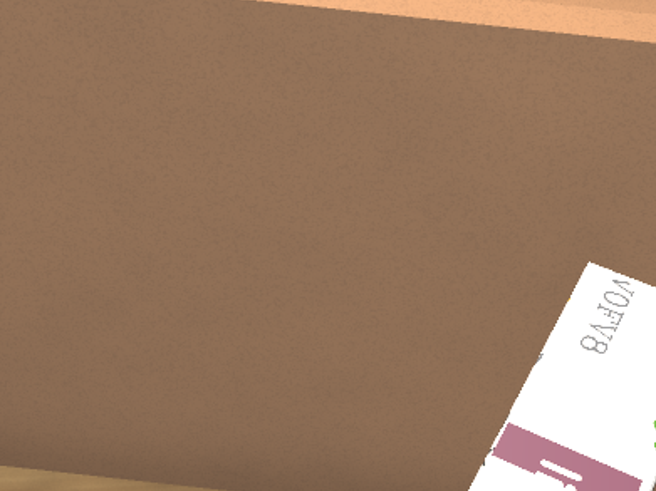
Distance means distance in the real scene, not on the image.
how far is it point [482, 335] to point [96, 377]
13.4 cm

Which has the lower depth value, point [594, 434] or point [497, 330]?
point [594, 434]

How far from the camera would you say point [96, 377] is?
42.9 cm

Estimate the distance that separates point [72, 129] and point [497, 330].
14.5 cm

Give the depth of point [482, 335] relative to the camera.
39.4 cm

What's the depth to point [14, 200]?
37.3 cm

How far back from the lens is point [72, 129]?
35.1 cm

